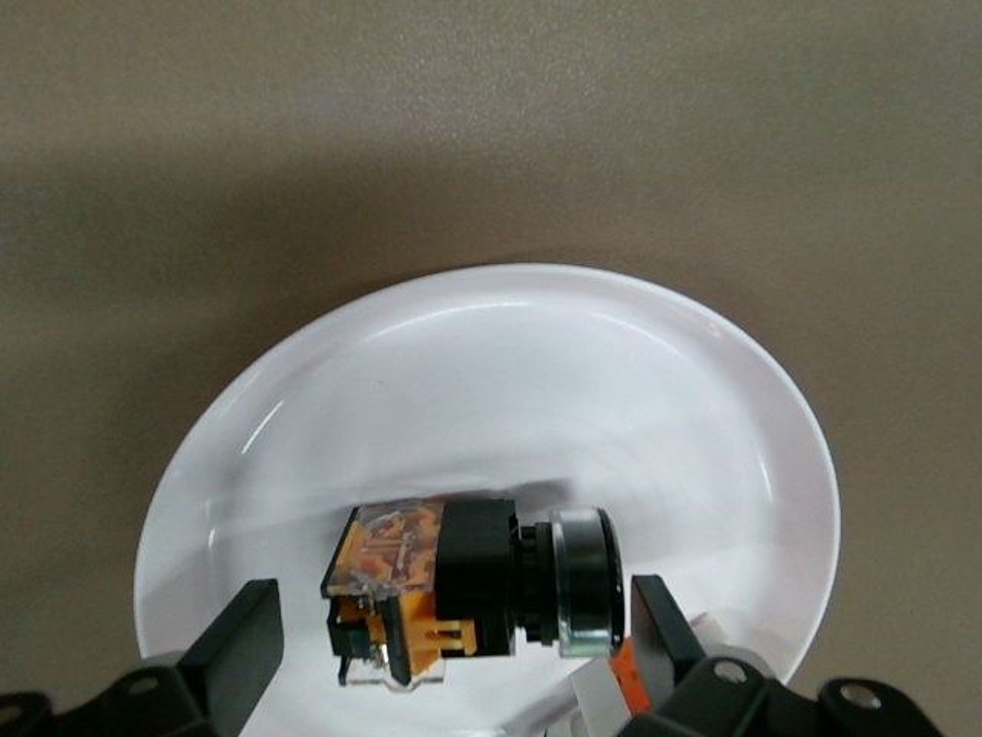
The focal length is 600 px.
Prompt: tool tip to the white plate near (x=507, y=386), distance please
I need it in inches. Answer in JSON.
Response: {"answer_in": 2.3}

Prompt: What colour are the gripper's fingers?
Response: Black

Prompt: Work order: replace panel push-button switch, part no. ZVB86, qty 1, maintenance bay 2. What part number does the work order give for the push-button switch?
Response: The work order gives the part number as ZVB86.

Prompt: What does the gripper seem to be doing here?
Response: Picking up or placing a part

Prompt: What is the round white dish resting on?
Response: The round white dish is resting on a plain brownish surface.

